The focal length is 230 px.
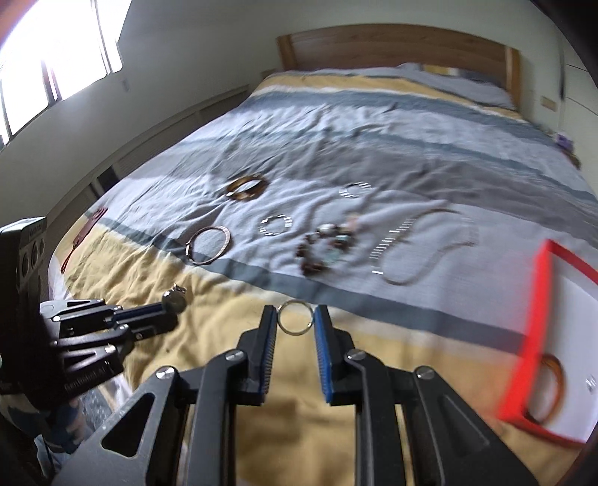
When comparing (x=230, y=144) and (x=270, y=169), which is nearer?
(x=270, y=169)

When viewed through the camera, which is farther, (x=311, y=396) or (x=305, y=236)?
(x=305, y=236)

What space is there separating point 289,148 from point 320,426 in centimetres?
50.2

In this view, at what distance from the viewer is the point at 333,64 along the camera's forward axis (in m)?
1.27

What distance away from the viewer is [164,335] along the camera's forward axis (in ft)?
0.69

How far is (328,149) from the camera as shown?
43.3 centimetres

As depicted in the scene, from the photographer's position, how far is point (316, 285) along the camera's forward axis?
22.3cm

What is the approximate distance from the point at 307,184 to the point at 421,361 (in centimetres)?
29.6

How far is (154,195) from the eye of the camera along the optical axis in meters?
0.46

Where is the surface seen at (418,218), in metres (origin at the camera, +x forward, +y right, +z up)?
(0.263, 0.157, 0.043)

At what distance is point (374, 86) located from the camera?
36.76 inches

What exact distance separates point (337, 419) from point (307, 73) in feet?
5.41

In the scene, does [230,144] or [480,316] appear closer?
[480,316]

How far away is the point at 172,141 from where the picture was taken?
131.7cm

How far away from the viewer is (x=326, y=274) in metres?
0.23

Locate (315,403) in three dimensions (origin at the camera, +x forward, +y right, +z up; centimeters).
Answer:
(14.7, 1.5, -11.6)

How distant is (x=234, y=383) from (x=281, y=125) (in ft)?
2.34

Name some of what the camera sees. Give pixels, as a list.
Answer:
- silver ring [295, 318]
